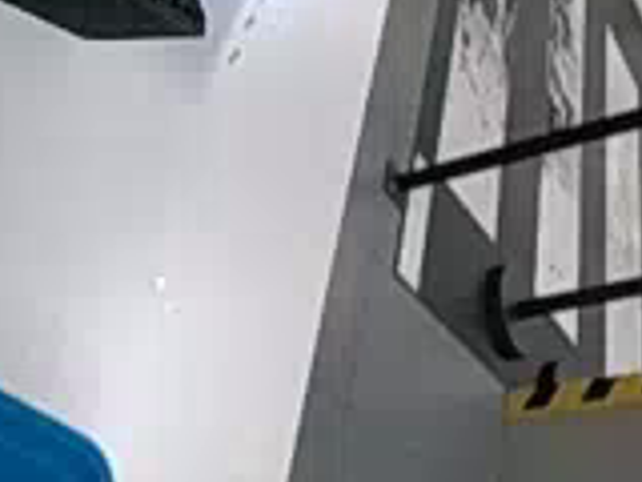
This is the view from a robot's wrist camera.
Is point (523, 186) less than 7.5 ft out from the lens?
nope

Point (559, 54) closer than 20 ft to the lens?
yep

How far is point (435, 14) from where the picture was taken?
9.1 ft

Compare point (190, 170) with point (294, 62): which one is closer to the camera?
point (190, 170)

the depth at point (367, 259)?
7.1 ft

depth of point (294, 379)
2.0 ft

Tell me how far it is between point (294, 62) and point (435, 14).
7.3 ft

